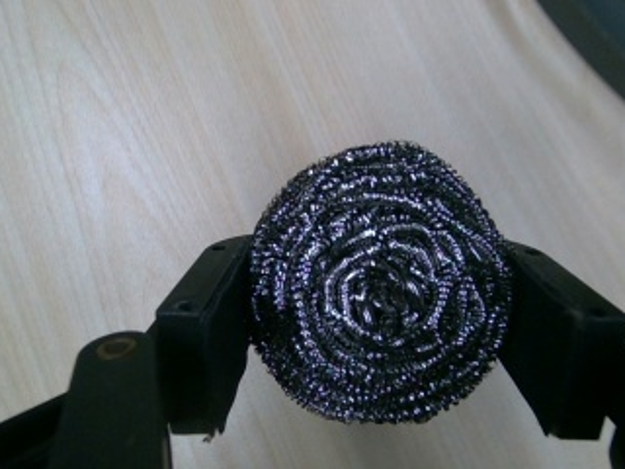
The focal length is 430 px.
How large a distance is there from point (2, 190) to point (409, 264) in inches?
5.87

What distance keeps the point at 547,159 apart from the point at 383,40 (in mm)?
73

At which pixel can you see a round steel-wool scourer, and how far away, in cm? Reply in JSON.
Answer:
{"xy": [381, 284], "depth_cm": 7.6}

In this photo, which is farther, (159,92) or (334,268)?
(159,92)

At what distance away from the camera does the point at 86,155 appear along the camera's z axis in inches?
6.00

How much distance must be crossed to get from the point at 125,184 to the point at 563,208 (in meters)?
0.16

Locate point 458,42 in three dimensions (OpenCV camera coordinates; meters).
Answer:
(0.053, -0.071, 0.153)

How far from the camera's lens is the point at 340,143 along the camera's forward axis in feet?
0.50

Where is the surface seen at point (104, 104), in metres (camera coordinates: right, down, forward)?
(-0.074, -0.046, 0.154)

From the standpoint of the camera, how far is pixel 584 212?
14.8 cm

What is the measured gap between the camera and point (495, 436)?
5.68 inches

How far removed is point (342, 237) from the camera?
0.08 meters

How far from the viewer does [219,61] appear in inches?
6.06

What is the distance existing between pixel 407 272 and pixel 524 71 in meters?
0.12

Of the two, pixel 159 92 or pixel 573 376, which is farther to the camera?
pixel 159 92

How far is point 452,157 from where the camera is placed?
15.0 cm

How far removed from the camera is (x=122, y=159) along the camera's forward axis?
15.2 centimetres
